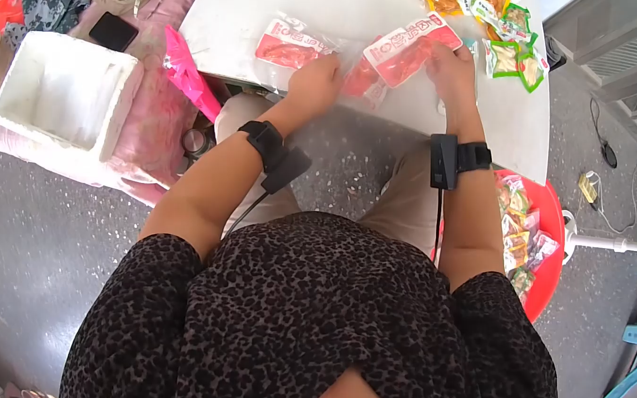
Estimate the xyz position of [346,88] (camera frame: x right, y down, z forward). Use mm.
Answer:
(46, -176, 438)

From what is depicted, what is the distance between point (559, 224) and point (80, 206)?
6.005 ft

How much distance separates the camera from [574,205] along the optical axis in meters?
1.000

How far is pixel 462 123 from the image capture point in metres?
0.344

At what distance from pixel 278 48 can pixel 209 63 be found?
4.75 inches

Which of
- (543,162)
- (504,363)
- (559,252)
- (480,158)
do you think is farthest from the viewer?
(559,252)

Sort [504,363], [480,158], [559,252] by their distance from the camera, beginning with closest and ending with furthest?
1. [504,363]
2. [480,158]
3. [559,252]

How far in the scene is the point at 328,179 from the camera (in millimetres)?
913

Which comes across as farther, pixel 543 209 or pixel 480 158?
pixel 543 209

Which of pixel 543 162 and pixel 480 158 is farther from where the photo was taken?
pixel 543 162

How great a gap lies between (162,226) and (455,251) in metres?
0.344

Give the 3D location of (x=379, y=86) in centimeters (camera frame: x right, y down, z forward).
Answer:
(10.1, -18.4, 44.1)

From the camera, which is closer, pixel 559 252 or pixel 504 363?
pixel 504 363

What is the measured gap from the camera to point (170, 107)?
570 mm

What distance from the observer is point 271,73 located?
43.3cm

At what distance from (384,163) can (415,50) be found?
1.955 feet

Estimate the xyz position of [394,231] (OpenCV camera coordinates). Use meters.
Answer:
(0.136, 0.059, 0.504)

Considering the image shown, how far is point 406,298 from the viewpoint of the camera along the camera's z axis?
212mm

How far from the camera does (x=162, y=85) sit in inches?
20.23

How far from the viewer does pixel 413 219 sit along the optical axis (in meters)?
0.491

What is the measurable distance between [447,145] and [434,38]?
6.80 inches

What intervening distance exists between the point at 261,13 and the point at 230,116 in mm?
208

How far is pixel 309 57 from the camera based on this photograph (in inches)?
16.88
